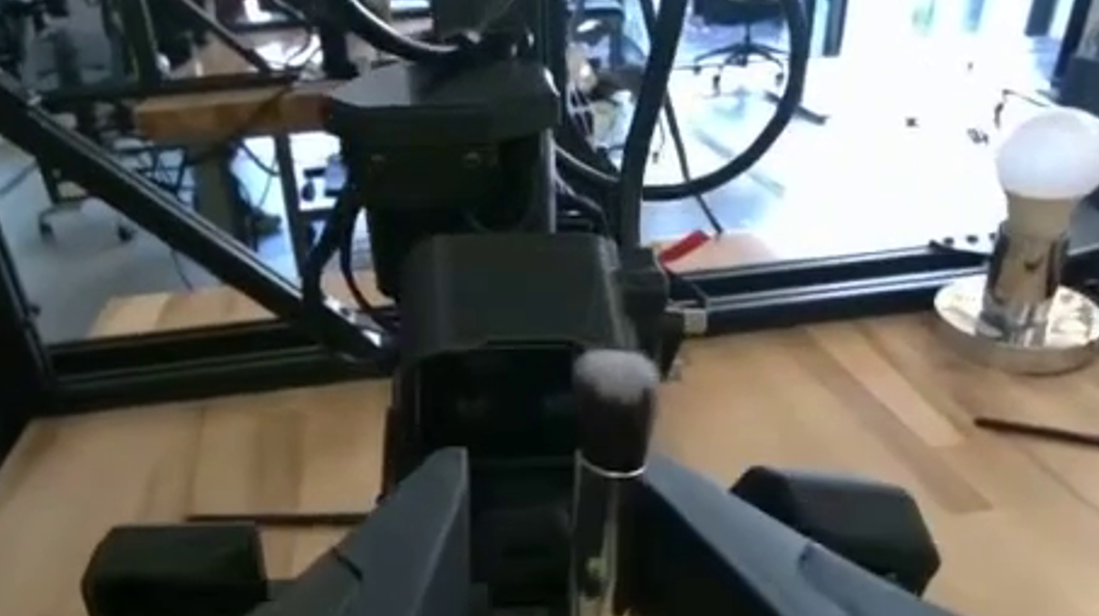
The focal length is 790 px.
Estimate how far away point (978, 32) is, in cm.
386.0
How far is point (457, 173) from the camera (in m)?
0.20
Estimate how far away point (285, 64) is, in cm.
154.1
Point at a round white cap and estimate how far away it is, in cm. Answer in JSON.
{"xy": [1056, 151], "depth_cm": 45.5}
